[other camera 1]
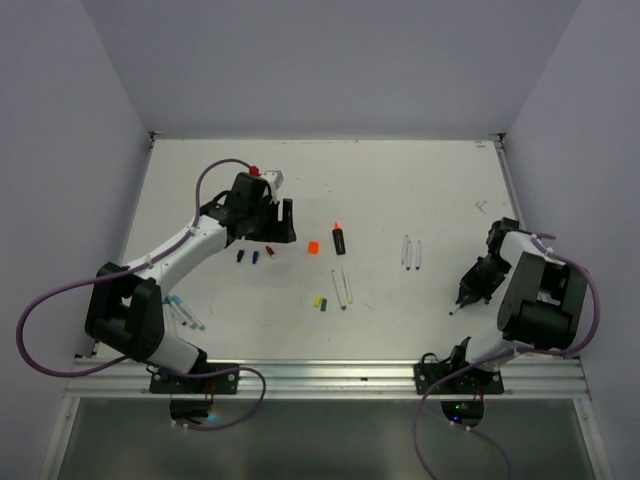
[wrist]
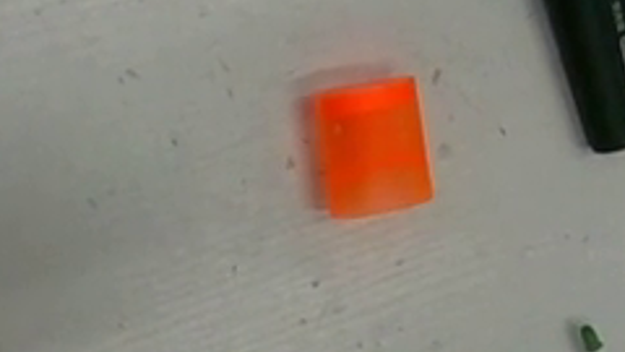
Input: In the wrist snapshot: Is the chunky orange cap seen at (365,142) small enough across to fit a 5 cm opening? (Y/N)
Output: Y
